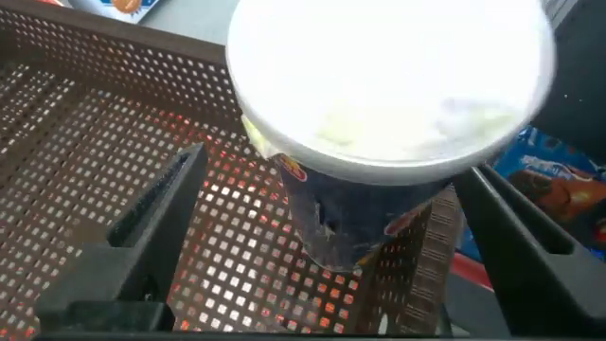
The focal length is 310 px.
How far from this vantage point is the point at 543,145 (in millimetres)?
507

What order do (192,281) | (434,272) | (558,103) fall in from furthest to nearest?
(558,103) > (192,281) > (434,272)

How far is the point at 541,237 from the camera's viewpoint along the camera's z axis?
8.6 centimetres

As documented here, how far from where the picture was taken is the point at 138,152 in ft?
1.069

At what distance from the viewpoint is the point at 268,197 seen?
0.298 meters

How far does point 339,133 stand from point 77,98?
0.405 meters

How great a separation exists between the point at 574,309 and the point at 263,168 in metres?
0.264

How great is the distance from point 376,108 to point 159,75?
0.936ft

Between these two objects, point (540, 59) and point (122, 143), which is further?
point (122, 143)

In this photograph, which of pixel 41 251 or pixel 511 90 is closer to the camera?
pixel 511 90

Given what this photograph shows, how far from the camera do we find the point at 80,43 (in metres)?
0.319

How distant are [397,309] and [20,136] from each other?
42.3 cm

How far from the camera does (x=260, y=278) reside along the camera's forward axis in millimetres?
271

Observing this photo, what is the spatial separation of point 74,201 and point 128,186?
0.187 ft

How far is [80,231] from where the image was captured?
11.79 inches

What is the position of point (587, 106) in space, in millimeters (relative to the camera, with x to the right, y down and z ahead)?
(401, -92, 448)

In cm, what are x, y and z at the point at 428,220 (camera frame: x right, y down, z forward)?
(7.9, 3.0, 19.9)

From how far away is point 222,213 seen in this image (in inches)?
11.69

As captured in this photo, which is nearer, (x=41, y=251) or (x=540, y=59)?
(x=540, y=59)

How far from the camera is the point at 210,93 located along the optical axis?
29.6cm

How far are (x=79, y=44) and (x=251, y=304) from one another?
0.308 metres

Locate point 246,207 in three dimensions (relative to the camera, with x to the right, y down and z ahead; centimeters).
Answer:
(-5.3, 3.3, 29.6)

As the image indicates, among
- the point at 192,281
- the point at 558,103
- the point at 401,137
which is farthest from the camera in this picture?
the point at 558,103
